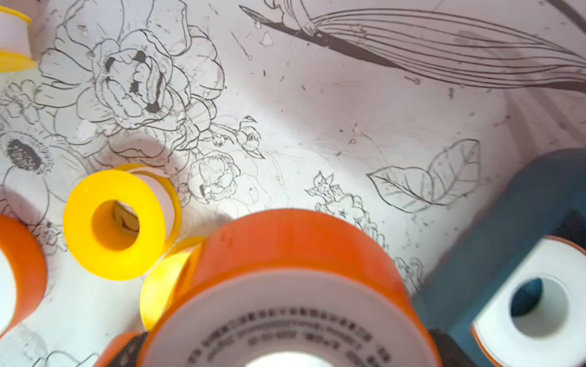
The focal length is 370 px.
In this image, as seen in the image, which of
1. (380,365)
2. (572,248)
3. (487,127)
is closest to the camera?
(380,365)

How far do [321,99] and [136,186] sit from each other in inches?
4.48

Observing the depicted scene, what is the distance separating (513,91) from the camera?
210 millimetres

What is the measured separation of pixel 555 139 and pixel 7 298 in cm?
32.7

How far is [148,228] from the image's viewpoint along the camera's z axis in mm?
205

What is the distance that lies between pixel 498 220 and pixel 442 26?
105mm

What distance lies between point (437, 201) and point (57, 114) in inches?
9.28

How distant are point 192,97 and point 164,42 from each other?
3.4 cm

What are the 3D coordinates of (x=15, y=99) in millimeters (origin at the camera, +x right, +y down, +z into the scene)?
(-171, -49, 220)

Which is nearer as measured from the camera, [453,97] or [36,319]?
[453,97]

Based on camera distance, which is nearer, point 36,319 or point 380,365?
point 380,365

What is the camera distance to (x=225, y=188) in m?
0.224

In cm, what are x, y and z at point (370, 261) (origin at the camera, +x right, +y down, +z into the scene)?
(1.7, 1.6, 8.5)

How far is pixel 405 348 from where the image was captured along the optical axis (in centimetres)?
8.2

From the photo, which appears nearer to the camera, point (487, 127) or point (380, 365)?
point (380, 365)

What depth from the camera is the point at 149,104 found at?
218mm

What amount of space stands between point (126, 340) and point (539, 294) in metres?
0.249

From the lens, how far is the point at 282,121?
0.217 metres

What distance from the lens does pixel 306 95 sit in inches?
8.43

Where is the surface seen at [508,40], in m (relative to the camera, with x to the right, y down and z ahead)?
(0.123, -0.077, 0.206)

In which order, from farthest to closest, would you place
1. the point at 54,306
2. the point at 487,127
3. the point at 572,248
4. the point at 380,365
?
the point at 54,306 > the point at 487,127 > the point at 572,248 > the point at 380,365

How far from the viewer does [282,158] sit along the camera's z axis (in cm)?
22.0

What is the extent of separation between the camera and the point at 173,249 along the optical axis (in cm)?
22.1
